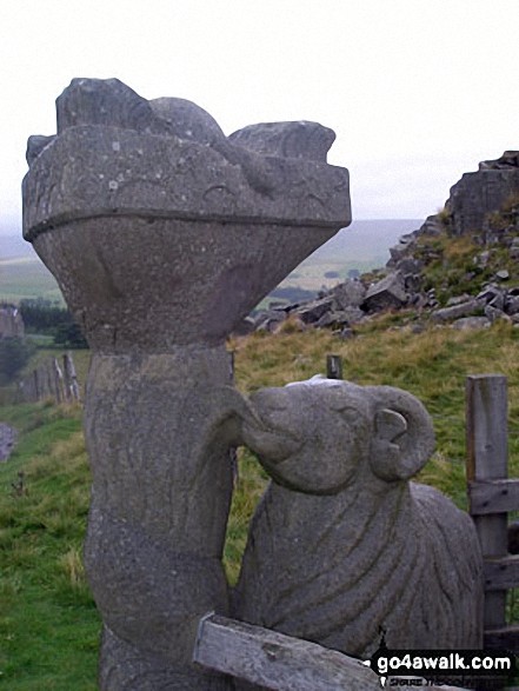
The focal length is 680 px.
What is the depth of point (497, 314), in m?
10.42
